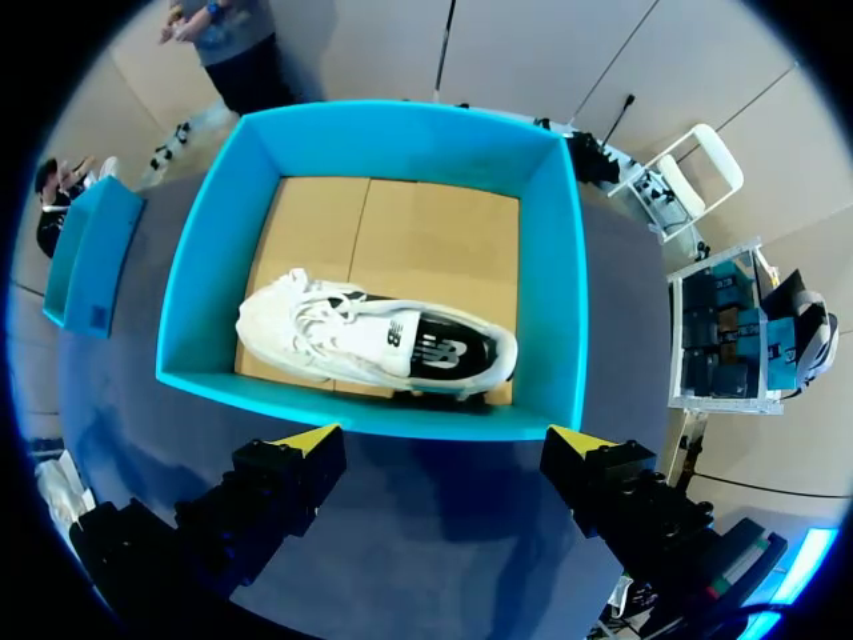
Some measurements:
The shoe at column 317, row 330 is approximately 70 mm in width.
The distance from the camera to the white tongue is 217 mm.
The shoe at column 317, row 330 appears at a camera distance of 225 mm.
